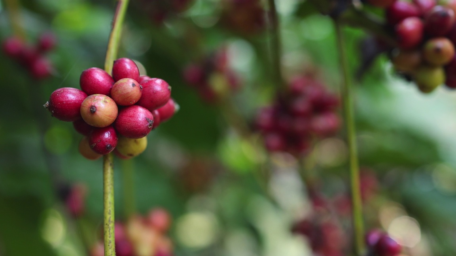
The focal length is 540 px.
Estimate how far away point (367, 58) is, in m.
0.279
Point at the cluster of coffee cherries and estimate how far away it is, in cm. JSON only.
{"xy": [114, 109], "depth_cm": 17.6}
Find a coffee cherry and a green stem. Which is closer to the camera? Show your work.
Coffee cherry: at (65, 103), depth ≈ 17.4 cm
Green stem: at (351, 145), depth ≈ 24.4 cm
Comparison: 17.4 < 24.4
Closer to the camera: coffee cherry
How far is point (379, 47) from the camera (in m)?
0.270
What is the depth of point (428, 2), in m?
0.245
